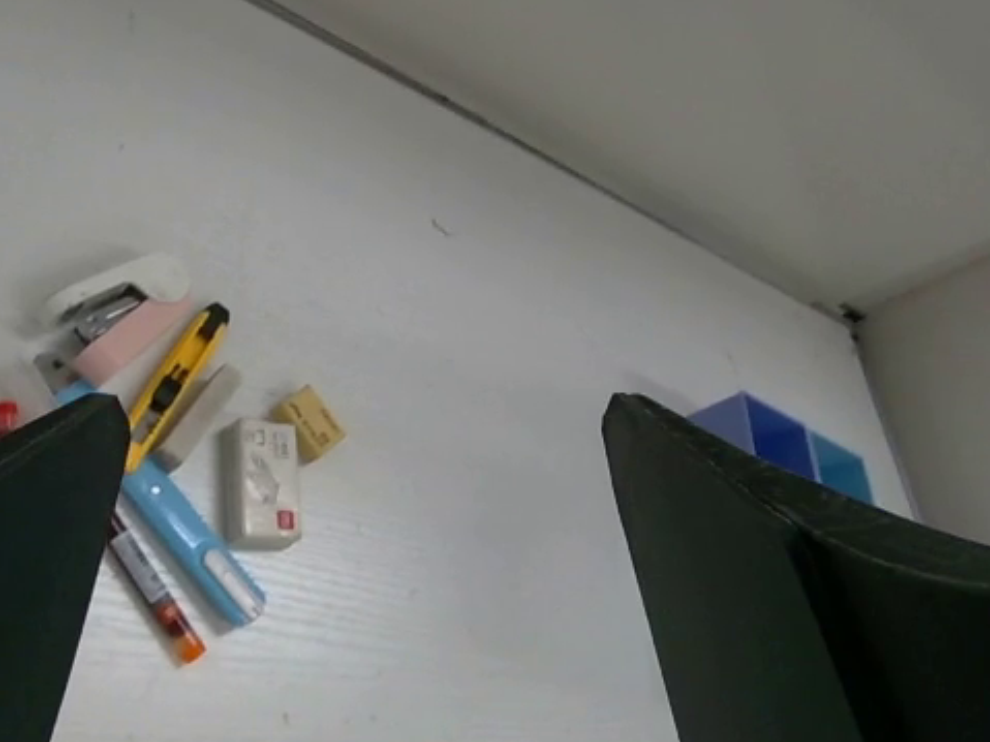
gripper advance to level with the white eraser = 9.3 cm
fingertip-to-small beige block distance = 25.4 cm
the white eraser lateral offset relative to the gripper = 5.1 cm to the left
the yellow-black cutter along-axis offset from fingertips = 13.1 cm
the light blue pen left-right relation to gripper = Left
